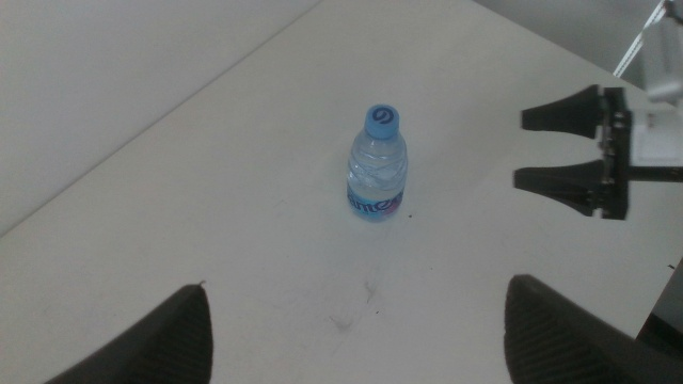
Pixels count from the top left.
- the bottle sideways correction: right by 32 millimetres
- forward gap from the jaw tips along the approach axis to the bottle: 346 millimetres
